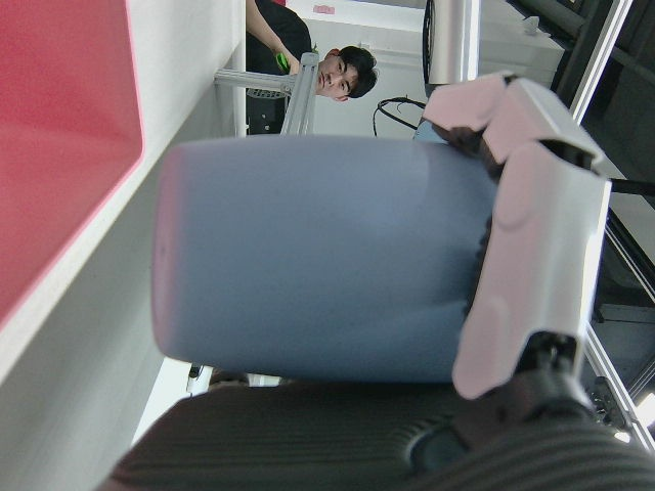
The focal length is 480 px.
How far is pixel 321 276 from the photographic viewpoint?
96mm

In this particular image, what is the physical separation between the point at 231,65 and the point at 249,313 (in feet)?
3.576

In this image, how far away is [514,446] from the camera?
0.066 meters

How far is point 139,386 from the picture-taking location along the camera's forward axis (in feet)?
2.253

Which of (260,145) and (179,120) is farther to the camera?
(179,120)

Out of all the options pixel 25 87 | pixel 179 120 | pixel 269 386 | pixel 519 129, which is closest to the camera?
pixel 519 129

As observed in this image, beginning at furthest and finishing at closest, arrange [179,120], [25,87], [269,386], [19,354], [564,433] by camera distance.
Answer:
[179,120]
[19,354]
[25,87]
[269,386]
[564,433]

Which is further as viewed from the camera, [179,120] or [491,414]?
[179,120]

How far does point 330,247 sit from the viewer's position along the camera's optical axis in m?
0.096

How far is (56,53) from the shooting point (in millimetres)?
266

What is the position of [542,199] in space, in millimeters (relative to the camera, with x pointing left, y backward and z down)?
(-36, -79, -8)

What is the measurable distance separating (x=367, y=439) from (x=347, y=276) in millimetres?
31

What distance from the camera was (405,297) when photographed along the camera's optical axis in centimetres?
9.7

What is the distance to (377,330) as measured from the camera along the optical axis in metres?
0.098

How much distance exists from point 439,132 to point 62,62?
0.831ft

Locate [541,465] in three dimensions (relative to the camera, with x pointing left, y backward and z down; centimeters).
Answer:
(-2.8, -6.3, 2.9)

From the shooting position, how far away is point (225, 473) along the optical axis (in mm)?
75

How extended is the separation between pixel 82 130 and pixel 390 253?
10.57 inches

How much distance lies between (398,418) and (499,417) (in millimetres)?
23

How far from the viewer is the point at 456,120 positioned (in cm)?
10.3

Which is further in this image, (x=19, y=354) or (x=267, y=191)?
(x=19, y=354)

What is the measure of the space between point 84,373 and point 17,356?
0.446 feet

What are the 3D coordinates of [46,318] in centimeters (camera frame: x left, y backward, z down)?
(24.7, -41.5, 6.1)
